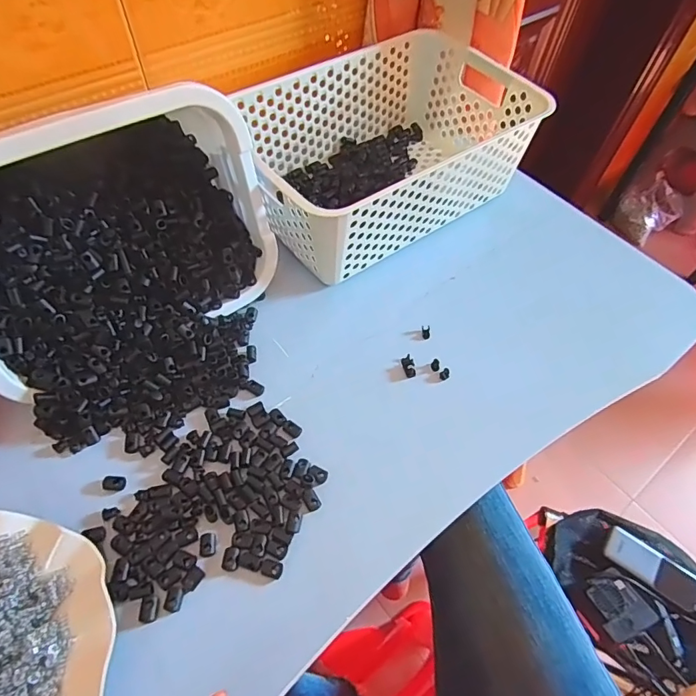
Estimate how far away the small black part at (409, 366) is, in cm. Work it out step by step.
Edge pixels: (404, 356), (412, 377)
Physical size: about 2.1 cm
Size in the image = sqrt((412 - 404)^2 + (377 - 356)^2) = 22 px
Focal length: about 470 px
Depth = focal length * physical size / size in the image = 470 * 2.1 / 22 = 44.9 cm
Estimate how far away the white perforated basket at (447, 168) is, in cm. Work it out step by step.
Edge pixels: (262, 200), (552, 96)
Physical size: about 34.1 cm
Size in the image = sqrt((552 - 262)^2 + (200 - 96)^2) = 308 px
Depth = focal length * physical size / size in the image = 470 * 34.1 / 308 = 52.0 cm
